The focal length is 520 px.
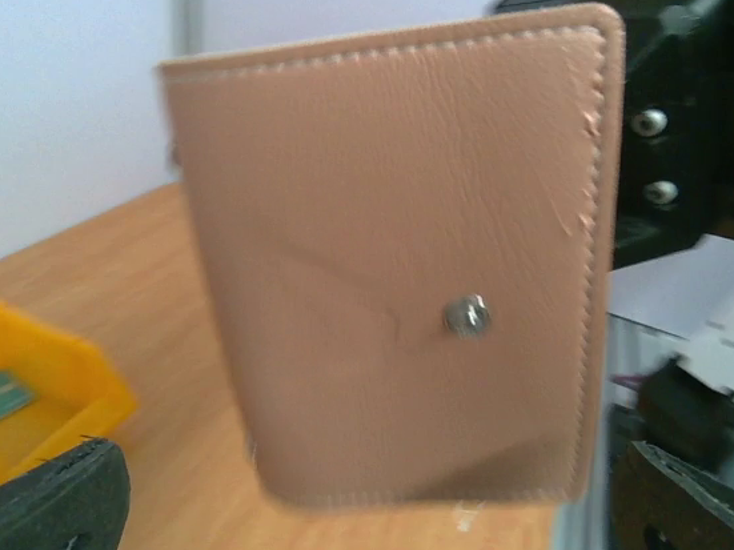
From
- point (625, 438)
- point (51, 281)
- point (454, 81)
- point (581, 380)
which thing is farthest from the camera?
point (51, 281)

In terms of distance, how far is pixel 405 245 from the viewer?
9.6 cm

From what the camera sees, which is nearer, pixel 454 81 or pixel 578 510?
pixel 454 81

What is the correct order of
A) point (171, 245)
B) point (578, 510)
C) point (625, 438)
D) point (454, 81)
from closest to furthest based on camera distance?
point (454, 81) < point (578, 510) < point (625, 438) < point (171, 245)

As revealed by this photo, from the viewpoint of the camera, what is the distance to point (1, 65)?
567 mm

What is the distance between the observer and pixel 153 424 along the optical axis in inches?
18.82

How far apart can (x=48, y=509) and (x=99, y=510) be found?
13 mm

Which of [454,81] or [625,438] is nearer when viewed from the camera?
[454,81]

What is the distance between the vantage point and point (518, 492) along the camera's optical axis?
0.117 metres

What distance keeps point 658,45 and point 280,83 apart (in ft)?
0.284

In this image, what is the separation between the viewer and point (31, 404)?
472 millimetres

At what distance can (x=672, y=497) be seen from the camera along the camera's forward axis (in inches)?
2.90

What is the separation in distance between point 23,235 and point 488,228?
2.405 ft

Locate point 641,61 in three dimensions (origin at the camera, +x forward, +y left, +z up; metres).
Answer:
(0.118, -0.062, 0.048)

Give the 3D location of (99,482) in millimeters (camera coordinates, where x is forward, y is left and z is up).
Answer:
(80, 42, -33)

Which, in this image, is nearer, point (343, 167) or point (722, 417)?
point (343, 167)

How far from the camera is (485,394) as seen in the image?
0.108 meters

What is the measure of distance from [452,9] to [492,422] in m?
0.679

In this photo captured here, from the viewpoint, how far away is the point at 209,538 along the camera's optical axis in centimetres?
39.8

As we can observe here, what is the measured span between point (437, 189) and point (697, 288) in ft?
2.498

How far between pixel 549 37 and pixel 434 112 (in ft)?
0.066

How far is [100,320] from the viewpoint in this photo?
1.908 feet

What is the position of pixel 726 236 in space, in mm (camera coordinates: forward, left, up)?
(145, -101, 11)
